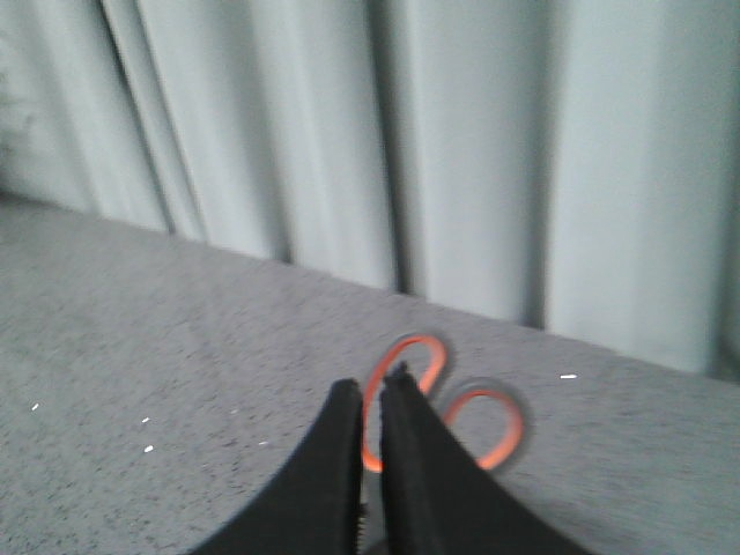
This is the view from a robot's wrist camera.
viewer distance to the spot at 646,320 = 448 mm
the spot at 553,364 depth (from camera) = 467 mm
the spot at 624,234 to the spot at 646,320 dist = 79 mm
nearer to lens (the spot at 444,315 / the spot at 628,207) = the spot at 628,207
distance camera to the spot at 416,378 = 471 mm
